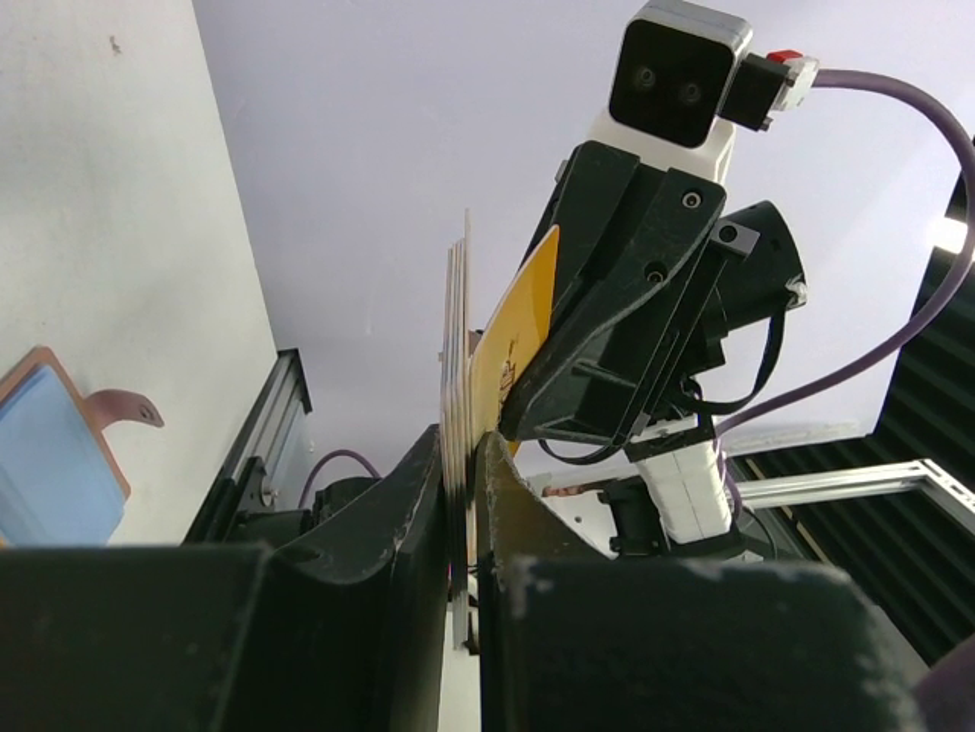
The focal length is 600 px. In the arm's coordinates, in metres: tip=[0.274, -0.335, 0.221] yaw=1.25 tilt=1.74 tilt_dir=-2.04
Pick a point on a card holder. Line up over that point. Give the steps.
Card holder: pixel (52, 458)
Where the gripper would land: left of the image
Error right in the image: about -0.077 m (measured parallel to the ground, though from here the point appears right of the landing spot)
Error up in the image: about 0.124 m
Image right, in the arm's axes = (cos(yaw), sin(yaw)) = (cos(1.25), sin(1.25)) = (0.315, 0.949)
Image up, in the arm's axes = (-sin(yaw), cos(yaw)) = (-0.949, 0.315)
Move = error right * image right + error up * image up = -0.077 * (0.315, 0.949) + 0.124 * (-0.949, 0.315) = (-0.142, -0.034) m
New position = tip + move = (0.274, -0.335) + (-0.142, -0.034) = (0.132, -0.369) m
Distance to move = sqrt((-0.142)^2 + (-0.034)^2) = 0.146 m
Lined up already (within 0.02 m)? 0.146 >= 0.02, so no
